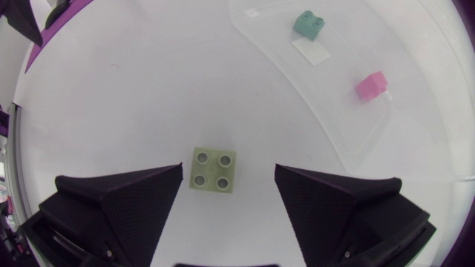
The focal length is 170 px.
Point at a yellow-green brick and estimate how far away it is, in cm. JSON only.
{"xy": [214, 170], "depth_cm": 11.4}
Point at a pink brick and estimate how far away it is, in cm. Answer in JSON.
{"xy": [371, 86], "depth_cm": 13.5}
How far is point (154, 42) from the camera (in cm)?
17.2
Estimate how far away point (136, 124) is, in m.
0.143
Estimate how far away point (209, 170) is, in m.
0.114
